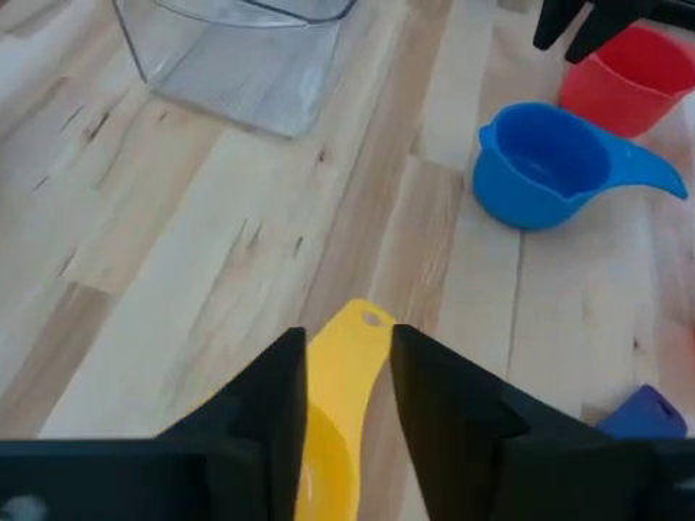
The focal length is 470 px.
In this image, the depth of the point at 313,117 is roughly 35.6 cm.
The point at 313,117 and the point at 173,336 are 19.7 cm apart.
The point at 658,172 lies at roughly 32.0 cm from the camera.
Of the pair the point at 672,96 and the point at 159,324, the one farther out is the point at 672,96.
